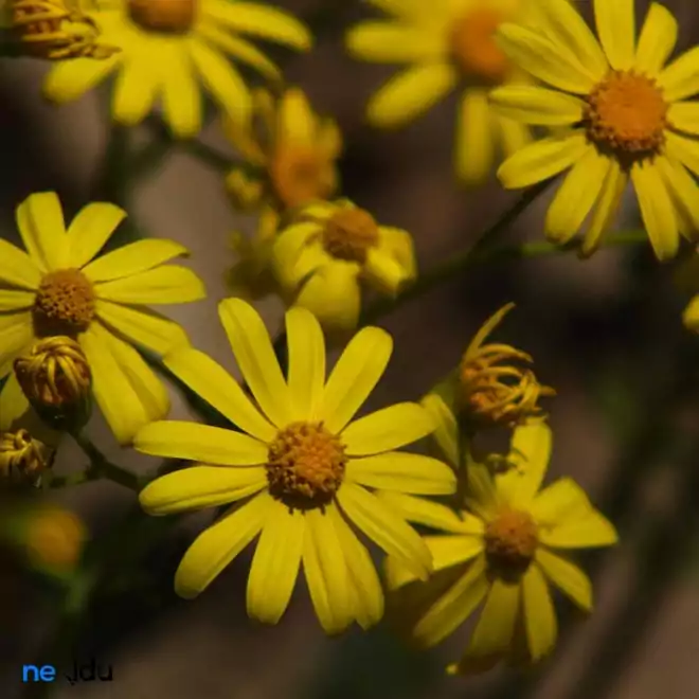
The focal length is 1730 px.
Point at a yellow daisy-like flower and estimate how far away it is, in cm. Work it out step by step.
Pixel: (293, 470)
Edges: (233, 299), (351, 623)
Size in pixels = sqrt((351 - 233)^2 + (623 - 299)^2) = 345 px
Actual size ≈ 2.5 cm
Depth = focal length * actual size / size in pixels = 1730 * 2.5 / 345 = 12.5 cm
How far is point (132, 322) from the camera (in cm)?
13.1
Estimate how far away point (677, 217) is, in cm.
13.3
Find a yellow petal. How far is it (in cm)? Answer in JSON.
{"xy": [200, 444], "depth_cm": 12.4}
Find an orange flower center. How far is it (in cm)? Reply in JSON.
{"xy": [305, 465], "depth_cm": 12.6}
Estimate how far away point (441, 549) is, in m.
0.137
